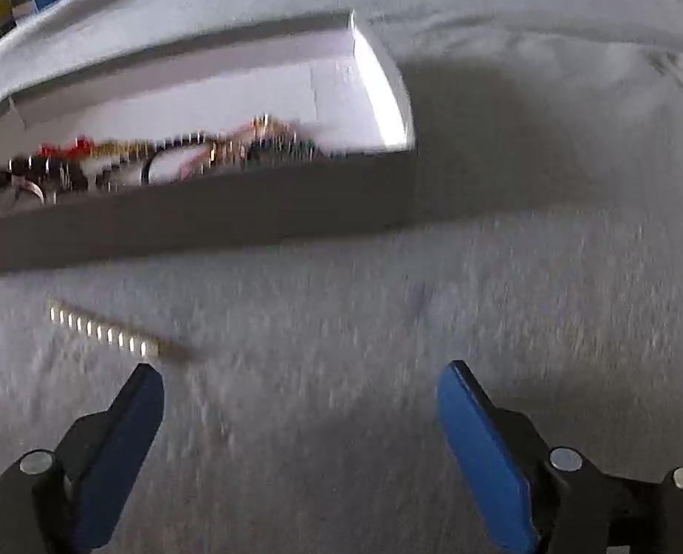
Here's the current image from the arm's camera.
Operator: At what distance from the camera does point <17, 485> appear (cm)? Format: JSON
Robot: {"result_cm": 5.7}
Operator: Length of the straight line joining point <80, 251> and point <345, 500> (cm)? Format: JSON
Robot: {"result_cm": 14.8}
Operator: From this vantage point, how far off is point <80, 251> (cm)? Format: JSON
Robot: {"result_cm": 17.3}
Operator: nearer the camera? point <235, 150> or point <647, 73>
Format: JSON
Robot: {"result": "point <235, 150>"}
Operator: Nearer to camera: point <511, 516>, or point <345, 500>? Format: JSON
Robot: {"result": "point <511, 516>"}
